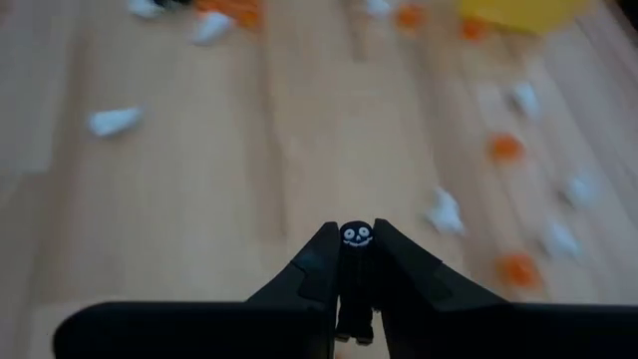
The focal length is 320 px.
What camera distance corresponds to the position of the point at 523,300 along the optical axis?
205mm

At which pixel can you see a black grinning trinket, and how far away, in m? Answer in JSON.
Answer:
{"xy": [356, 261], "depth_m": 0.095}

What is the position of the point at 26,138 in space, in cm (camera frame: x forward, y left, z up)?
(20.1, 18.6, 2.7)

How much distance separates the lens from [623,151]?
26.8 cm

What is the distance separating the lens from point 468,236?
0.714 feet

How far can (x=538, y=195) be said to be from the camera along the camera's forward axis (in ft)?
0.783

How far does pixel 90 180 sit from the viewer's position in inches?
7.72

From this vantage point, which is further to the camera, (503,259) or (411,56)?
(411,56)

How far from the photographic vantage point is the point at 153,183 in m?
0.201

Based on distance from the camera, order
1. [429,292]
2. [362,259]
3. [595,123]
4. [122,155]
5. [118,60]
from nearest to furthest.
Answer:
1. [429,292]
2. [362,259]
3. [122,155]
4. [118,60]
5. [595,123]

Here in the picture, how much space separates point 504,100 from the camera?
0.892 feet

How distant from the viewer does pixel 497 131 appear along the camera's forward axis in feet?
0.845

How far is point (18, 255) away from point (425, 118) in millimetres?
273

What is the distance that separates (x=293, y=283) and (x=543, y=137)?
10.90 inches

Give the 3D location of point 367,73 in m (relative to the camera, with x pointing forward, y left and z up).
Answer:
(0.262, -0.036, 0.087)

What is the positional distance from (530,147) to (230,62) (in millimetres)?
245

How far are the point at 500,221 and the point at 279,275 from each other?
0.206 meters

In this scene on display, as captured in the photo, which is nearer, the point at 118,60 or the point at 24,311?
the point at 24,311
